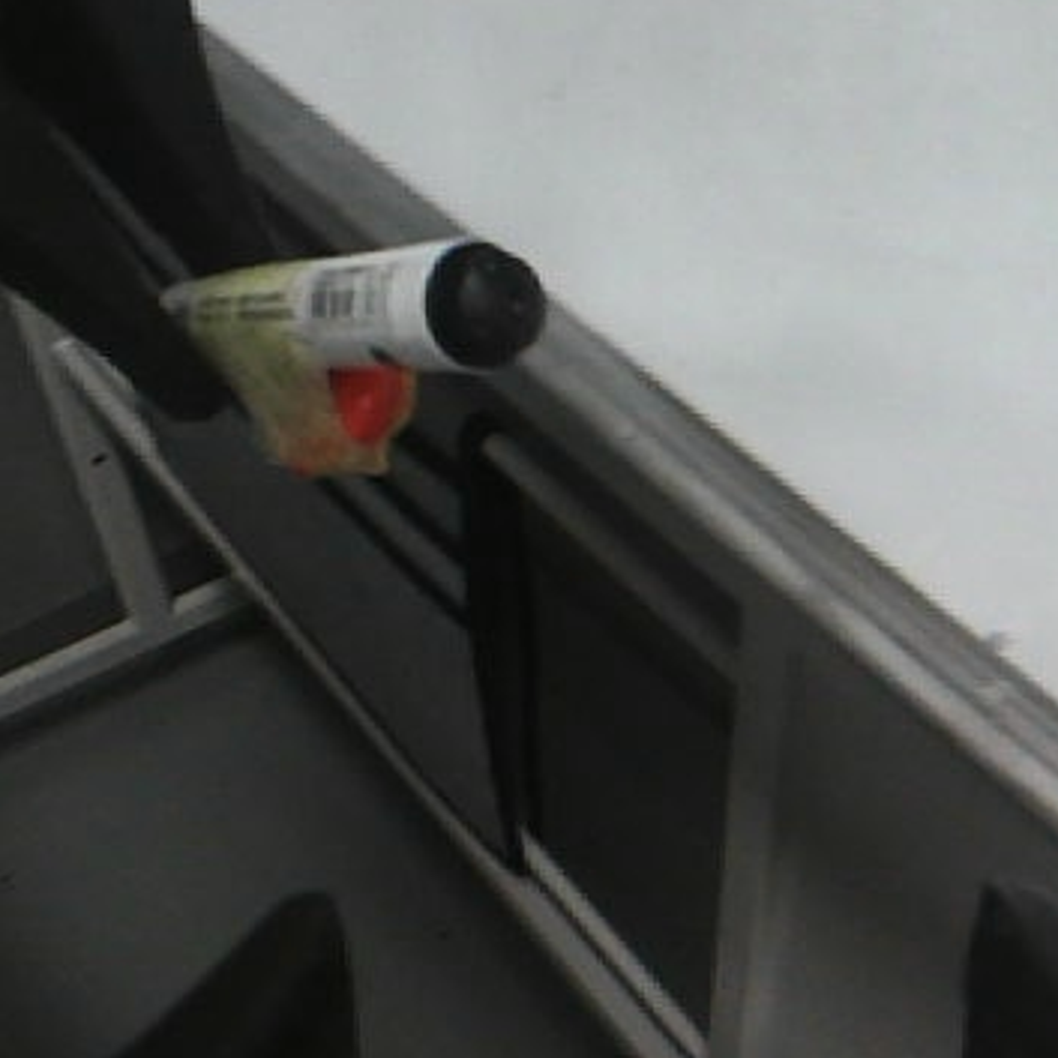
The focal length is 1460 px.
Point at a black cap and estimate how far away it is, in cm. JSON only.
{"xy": [487, 307], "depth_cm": 18.9}
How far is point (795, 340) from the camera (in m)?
0.32
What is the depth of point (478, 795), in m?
0.70
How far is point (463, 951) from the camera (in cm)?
117.8
